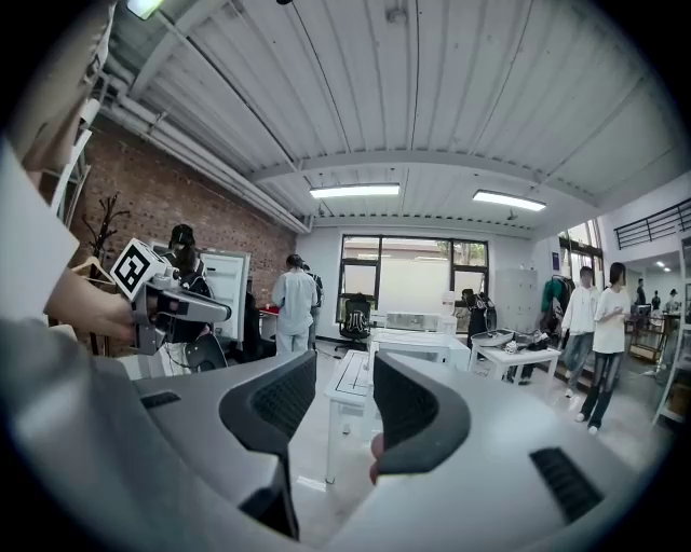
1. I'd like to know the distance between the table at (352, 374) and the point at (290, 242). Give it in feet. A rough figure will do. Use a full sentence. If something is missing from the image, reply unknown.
A string stretched from the table at (352, 374) to the point at (290, 242) would measure 12 ft.
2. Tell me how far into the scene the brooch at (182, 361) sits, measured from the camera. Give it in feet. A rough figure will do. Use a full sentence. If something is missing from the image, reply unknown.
unknown
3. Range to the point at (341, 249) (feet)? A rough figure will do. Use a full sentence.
In this image, the depth of the point at (341, 249) is roughly 13 ft.
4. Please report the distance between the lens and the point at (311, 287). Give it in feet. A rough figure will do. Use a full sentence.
The distance between the camera and the point at (311, 287) comes out to 6 ft.
